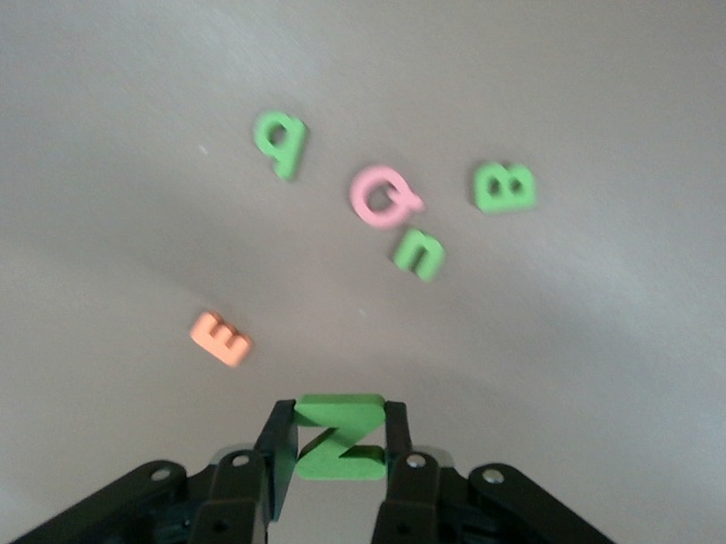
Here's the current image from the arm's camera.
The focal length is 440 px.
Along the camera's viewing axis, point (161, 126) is 24.2 cm out.
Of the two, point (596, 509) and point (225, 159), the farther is point (596, 509).
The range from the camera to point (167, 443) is 29.1 cm.
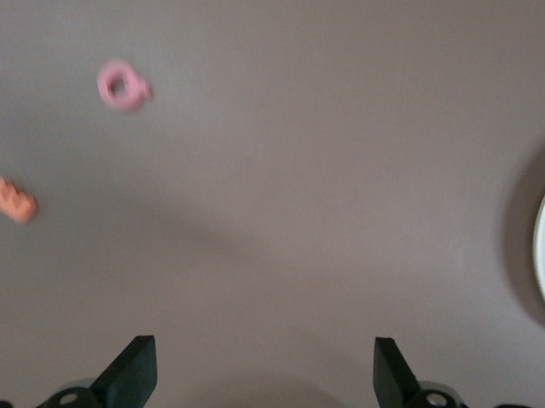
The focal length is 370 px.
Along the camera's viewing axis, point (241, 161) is 30.2 cm out.
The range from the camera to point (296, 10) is 29.5 cm.
